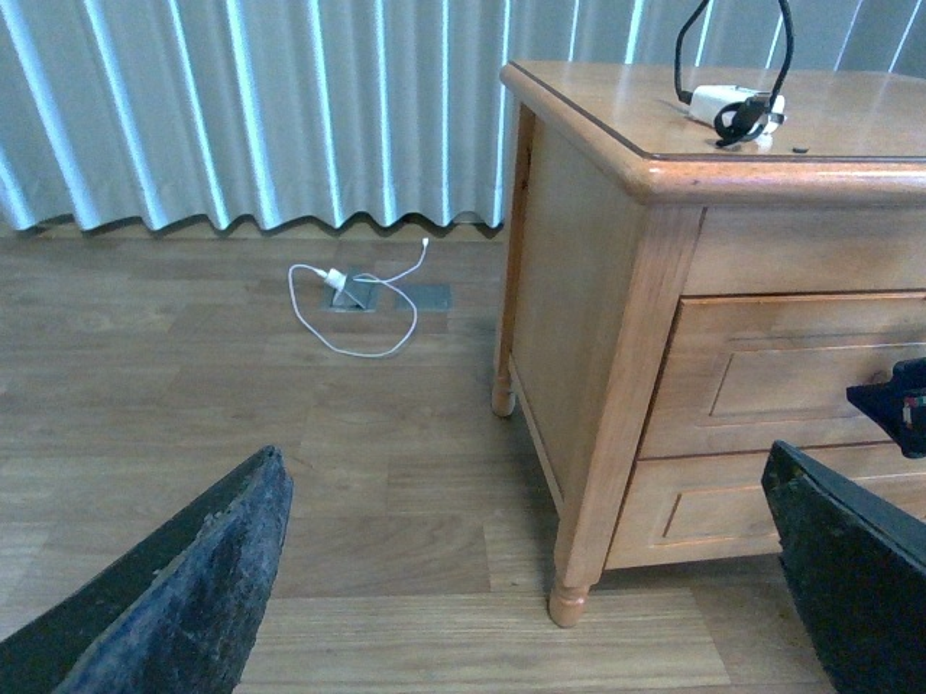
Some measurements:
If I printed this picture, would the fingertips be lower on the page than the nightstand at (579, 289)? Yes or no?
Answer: Yes.
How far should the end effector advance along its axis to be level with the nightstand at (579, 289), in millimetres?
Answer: Roughly 370mm ahead of the tips.
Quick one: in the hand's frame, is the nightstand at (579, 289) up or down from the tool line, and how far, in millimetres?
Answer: You'd move 126mm down.
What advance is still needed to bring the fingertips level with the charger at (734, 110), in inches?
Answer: Looks like 11.6in.
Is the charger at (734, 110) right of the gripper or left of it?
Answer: Right for the charger at (734, 110).
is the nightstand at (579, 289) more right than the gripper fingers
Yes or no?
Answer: yes
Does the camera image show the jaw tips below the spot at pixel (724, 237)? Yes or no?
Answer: Yes.
